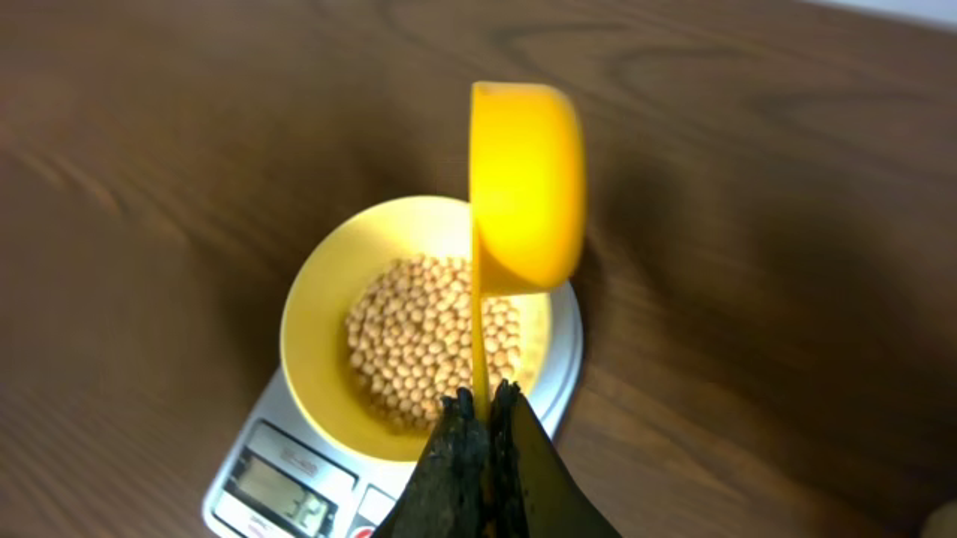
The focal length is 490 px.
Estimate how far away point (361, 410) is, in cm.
22.7
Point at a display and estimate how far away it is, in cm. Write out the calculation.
Location: (263, 483)
Endpoints: (273, 510), (293, 480)
Size in pixels = √((293 − 273)² + (510 − 480)²) = 36 px
Actual size ≈ 1.8 cm
Distance from the camera = focal length × actual size ÷ size in pixels = 490 × 1.8 ÷ 36 = 24.5 cm
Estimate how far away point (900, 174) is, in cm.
29.6
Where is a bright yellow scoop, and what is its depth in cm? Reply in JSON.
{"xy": [527, 154], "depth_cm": 11.2}
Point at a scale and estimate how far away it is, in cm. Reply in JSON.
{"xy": [293, 490], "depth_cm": 25.2}
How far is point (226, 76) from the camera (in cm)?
39.7
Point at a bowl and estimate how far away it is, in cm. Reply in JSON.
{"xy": [413, 224], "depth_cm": 23.9}
